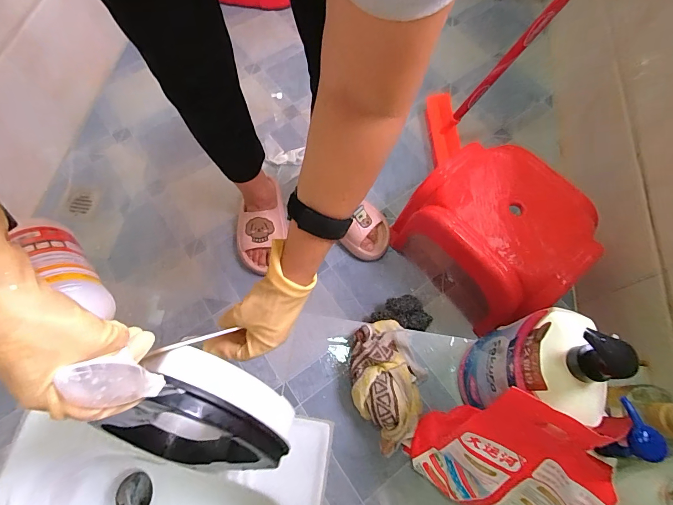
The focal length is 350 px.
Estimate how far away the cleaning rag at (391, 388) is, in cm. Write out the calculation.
Opposite edges: (379, 320), (392, 454)
True span ≈ 21.2 cm
Span in the image = √((392 − 379)² + (454 − 320)²) = 135 px
Distance from the camera = focal length × true span / span in the image = 350 × 21.2 / 135 = 55.0 cm
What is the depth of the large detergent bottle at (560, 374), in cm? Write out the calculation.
Opposite edges: (469, 348), (633, 376)
True span ≈ 21.3 cm
Span in the image = √((633 − 469)² + (376 − 348)²) = 166 px
Distance from the camera = focal length × true span / span in the image = 350 × 21.3 / 166 = 44.9 cm
